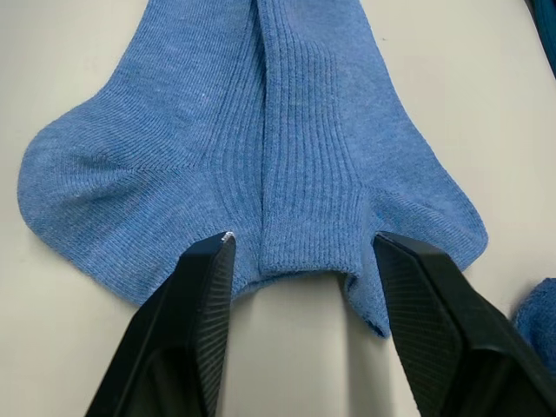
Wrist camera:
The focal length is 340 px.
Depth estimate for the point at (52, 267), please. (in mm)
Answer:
Looks like 96 mm.
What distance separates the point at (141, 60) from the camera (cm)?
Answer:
12.6 cm from the camera.
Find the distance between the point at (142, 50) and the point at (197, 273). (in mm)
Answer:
The distance is about 99 mm.
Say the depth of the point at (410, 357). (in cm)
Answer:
7.7 cm.
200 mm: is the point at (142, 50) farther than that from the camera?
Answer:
No
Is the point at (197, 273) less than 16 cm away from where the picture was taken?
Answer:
Yes
